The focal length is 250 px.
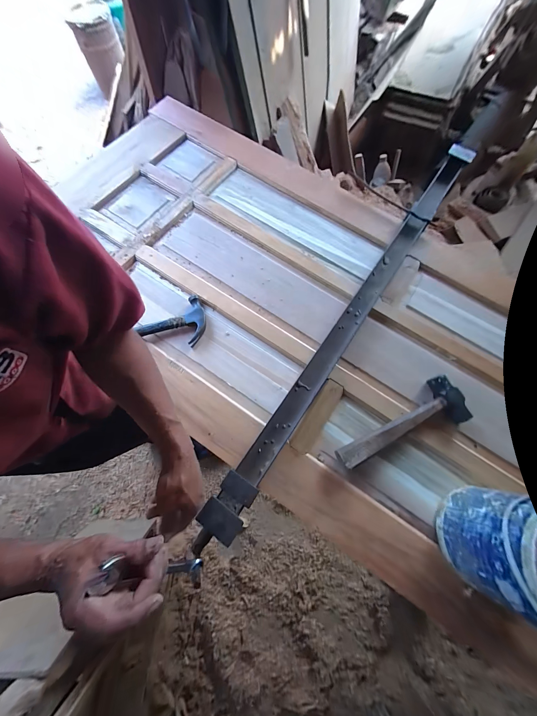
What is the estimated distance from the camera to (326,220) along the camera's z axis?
0.716 m

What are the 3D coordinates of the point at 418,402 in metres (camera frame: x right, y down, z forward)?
(0.338, 0.101, 0.557)

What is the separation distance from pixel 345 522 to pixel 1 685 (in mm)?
763

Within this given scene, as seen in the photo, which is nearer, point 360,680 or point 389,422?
point 389,422

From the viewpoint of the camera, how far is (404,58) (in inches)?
60.08

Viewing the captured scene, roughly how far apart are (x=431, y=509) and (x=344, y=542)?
0.196 meters

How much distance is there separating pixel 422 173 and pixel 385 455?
170.7 centimetres

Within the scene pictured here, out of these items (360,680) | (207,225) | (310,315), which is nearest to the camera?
(310,315)

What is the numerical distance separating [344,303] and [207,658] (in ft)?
4.413

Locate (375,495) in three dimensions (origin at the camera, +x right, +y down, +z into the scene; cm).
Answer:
(21.6, 27.9, 50.2)

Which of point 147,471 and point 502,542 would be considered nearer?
point 502,542

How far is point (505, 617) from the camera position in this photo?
455mm

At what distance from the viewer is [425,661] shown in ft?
3.118

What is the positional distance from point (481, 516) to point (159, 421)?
0.546 meters

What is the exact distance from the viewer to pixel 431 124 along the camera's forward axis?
1.307 meters

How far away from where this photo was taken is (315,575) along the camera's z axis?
3.328 ft

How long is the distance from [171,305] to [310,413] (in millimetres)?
426

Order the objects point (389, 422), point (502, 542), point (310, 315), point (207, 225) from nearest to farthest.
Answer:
point (502, 542) → point (389, 422) → point (310, 315) → point (207, 225)

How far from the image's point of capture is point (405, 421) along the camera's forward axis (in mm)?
519

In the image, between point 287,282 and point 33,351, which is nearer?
point 33,351

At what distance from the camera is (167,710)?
84.3 cm

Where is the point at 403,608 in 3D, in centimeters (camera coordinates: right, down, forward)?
(57.7, 107.3, 105.8)

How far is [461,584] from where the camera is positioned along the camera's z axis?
0.459 metres
